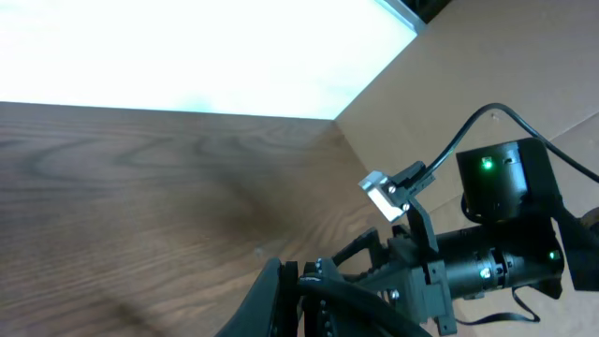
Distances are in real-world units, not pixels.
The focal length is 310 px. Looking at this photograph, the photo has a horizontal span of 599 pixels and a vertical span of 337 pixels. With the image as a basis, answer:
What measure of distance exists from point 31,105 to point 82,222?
185 mm

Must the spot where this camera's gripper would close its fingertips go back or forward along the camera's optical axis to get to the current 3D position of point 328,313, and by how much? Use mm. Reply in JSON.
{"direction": "back", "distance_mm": 30}

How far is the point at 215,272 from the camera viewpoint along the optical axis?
440mm

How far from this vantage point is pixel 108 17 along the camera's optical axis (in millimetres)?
372

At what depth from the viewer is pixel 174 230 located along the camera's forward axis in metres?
0.44

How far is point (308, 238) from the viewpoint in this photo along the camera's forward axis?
607 mm

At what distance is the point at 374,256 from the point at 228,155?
0.38 m

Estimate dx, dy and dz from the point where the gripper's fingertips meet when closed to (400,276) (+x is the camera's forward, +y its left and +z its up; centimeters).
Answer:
(12.7, -7.3, -4.5)

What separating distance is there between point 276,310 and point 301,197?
23.67 inches

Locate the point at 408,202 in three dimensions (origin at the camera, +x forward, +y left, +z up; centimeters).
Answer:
(25.2, -8.9, -2.8)

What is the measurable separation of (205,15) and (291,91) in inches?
12.63

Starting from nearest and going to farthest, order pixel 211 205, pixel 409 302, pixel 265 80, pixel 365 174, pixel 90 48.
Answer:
pixel 409 302 → pixel 90 48 → pixel 211 205 → pixel 265 80 → pixel 365 174

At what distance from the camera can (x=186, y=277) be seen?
409 millimetres

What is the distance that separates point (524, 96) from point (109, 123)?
33.44 inches

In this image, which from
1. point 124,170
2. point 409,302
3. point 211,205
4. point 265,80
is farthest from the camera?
point 265,80

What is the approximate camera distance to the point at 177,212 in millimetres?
455

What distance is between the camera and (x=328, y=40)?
652 millimetres

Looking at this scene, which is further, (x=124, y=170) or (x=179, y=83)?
(x=179, y=83)

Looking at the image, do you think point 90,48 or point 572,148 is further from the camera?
point 572,148

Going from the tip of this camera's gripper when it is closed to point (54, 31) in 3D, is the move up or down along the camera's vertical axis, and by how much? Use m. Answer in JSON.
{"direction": "up", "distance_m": 0.195}

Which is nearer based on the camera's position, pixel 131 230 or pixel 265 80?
pixel 131 230

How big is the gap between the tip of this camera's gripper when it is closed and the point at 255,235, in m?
0.44

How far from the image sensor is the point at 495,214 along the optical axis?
25.2 cm

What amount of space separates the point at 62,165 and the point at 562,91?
0.93m

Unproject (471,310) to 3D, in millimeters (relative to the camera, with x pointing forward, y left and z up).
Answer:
(793, -446, -372)

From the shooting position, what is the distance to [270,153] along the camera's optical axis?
0.69 m

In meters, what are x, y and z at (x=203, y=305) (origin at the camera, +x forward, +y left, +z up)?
(0.401, 0.130, -0.181)
